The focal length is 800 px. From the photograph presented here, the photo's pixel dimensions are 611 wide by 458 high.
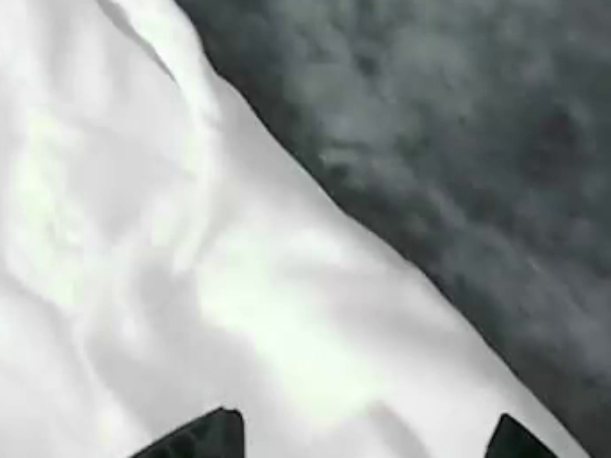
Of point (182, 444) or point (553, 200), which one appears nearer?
point (182, 444)

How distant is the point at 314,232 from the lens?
162 millimetres

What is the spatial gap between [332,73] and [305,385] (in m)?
0.065

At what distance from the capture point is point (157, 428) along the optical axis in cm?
18.1

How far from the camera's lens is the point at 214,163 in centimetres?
15.5

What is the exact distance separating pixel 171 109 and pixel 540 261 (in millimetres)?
82

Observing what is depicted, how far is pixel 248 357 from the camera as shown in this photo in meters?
0.171

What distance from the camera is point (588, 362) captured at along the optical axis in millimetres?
179

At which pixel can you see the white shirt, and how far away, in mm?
[72, 232], 165 mm

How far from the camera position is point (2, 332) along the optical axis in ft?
0.581

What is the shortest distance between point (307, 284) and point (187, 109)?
0.137ft

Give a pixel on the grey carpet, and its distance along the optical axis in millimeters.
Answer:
(569, 109), 158 millimeters

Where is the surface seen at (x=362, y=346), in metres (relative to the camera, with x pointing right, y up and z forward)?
(0.012, -0.024, 0.165)

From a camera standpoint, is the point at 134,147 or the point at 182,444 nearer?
the point at 182,444

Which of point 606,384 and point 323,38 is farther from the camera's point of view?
point 606,384

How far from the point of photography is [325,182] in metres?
0.163

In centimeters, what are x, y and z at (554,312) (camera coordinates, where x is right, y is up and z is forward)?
(5.4, -1.8, 17.4)

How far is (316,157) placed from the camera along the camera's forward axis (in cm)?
16.2

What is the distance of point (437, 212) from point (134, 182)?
0.062 meters
